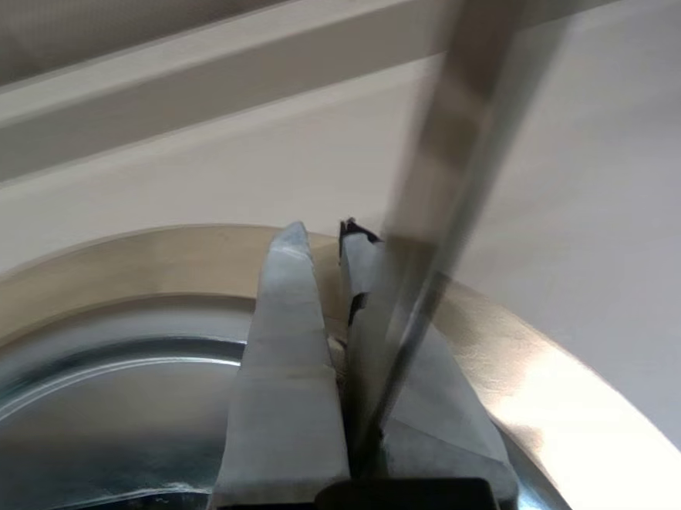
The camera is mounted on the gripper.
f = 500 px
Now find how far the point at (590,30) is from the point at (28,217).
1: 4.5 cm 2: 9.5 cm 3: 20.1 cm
3
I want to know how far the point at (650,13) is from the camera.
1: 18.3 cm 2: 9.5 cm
1
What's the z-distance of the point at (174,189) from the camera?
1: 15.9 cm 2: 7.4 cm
1
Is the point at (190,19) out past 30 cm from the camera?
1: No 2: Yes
1
